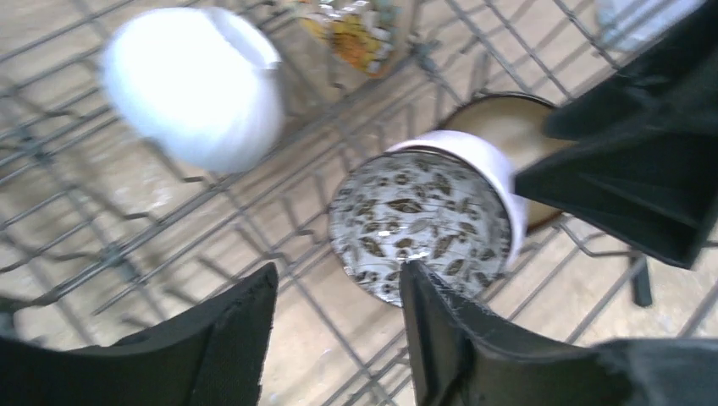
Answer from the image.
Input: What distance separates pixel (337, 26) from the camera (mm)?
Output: 240
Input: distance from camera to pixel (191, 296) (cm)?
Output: 29.4
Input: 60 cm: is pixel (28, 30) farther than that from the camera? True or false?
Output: False
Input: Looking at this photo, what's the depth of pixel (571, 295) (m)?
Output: 0.364
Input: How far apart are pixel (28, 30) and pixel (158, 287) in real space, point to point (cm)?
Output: 24.8
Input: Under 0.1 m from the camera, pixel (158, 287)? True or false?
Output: False
